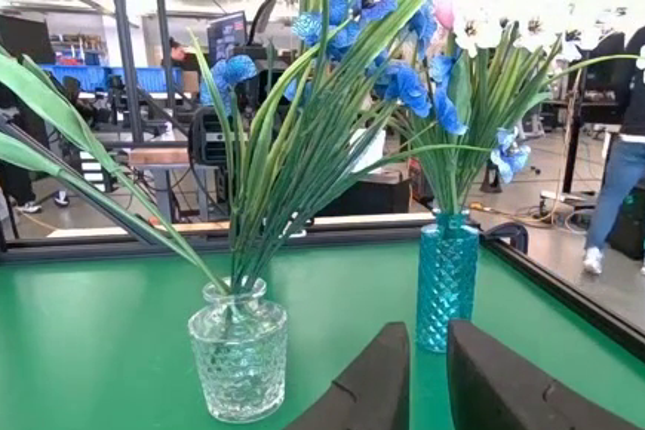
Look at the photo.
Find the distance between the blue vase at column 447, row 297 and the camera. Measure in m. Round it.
The distance between the lens and the blue vase at column 447, row 297 is 0.43 m.
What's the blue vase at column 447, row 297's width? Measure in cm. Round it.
The blue vase at column 447, row 297 is approximately 5 cm in width.
